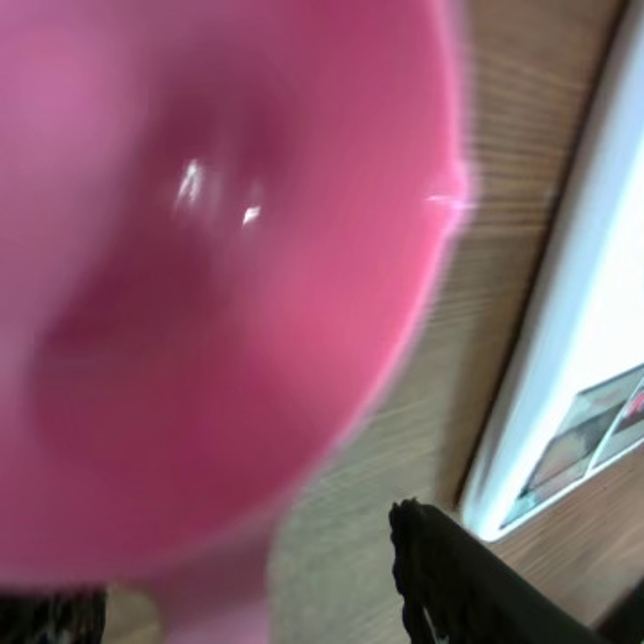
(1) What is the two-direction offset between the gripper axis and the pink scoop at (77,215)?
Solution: left: 0.025 meters and up: 0.050 meters
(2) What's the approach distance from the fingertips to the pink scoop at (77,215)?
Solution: 0.007 meters
